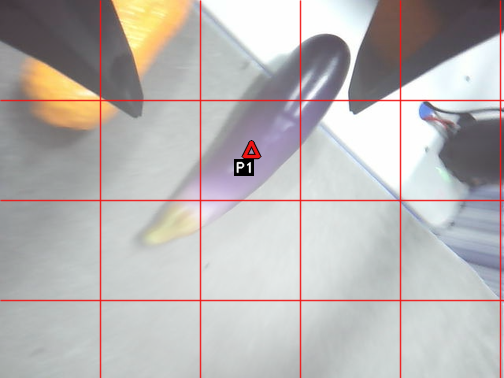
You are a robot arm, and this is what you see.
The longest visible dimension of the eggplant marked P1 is 17 centimetres.
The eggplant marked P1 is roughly 4 centimetres across.
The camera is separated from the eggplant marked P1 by 24 centimetres.
